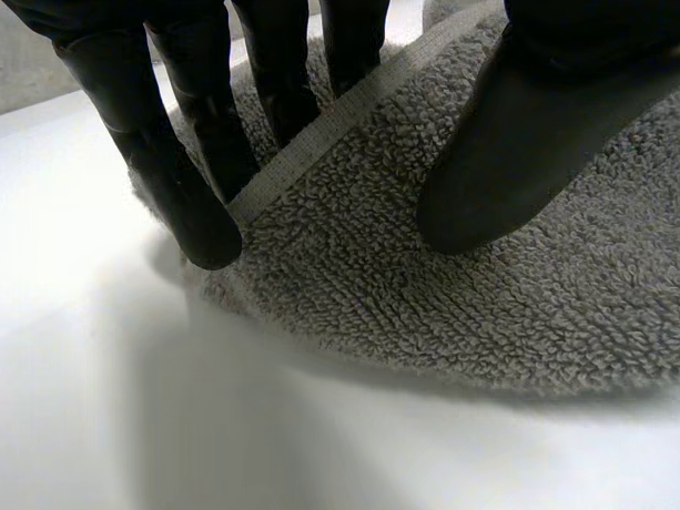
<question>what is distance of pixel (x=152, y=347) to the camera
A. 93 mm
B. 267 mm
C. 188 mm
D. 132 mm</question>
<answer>B.</answer>
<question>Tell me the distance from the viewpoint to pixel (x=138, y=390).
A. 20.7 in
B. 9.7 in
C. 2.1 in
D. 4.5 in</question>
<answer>B.</answer>
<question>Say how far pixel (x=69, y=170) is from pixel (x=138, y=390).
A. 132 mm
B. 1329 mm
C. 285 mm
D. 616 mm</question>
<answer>C.</answer>
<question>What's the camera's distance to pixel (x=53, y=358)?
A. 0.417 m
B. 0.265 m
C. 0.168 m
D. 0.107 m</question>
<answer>B.</answer>
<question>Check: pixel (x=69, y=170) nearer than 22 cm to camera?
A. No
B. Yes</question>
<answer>A.</answer>
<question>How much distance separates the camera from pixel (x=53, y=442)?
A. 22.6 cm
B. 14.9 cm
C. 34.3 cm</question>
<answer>A.</answer>
